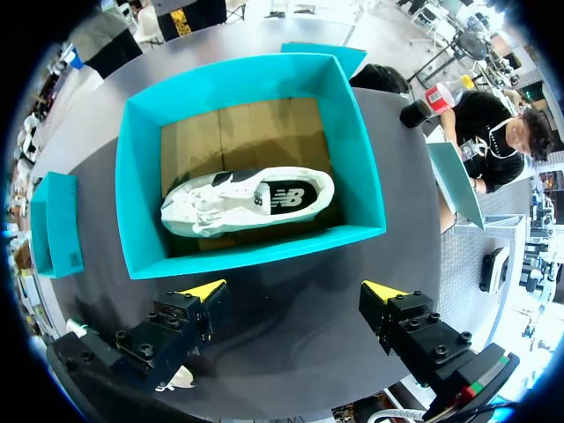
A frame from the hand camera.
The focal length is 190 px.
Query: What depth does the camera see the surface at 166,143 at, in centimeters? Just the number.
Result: 30.7
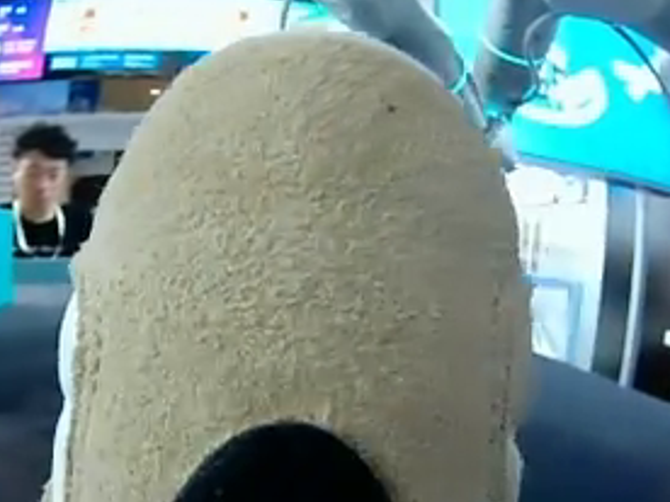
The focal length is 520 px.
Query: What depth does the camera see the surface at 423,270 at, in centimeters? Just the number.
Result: 6.5
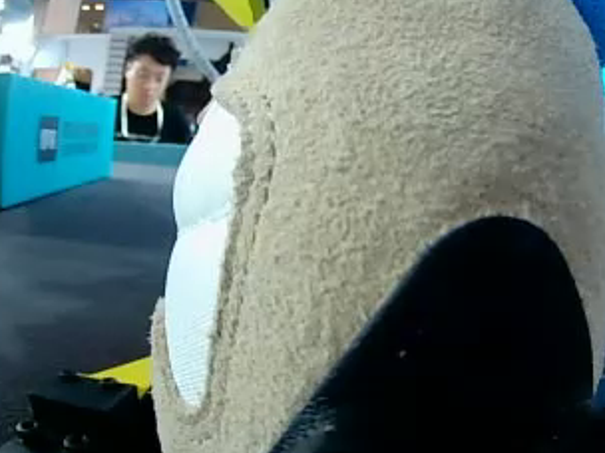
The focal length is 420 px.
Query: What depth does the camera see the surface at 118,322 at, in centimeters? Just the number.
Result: 19.0
